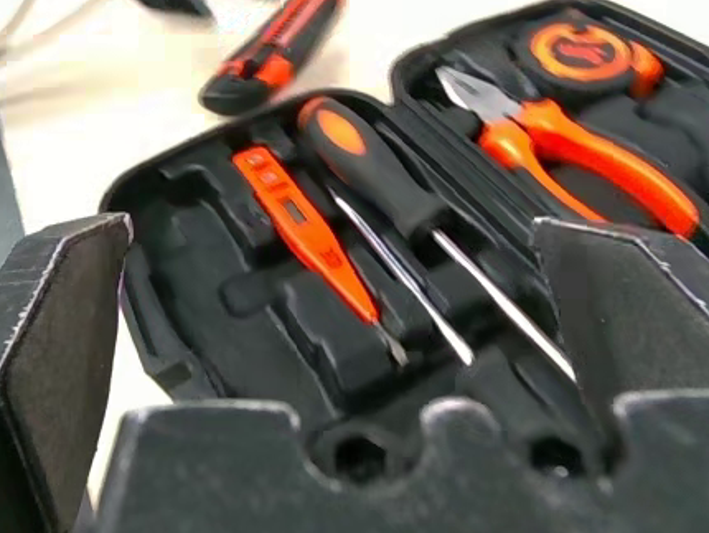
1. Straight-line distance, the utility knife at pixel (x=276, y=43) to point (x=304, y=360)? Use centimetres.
19.5
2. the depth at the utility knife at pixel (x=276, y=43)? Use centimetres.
35.3
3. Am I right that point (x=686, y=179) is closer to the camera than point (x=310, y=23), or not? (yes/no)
yes
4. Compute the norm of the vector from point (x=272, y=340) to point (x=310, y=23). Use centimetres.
21.2
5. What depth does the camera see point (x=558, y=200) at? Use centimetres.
25.9
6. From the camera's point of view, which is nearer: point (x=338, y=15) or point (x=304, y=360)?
point (x=304, y=360)
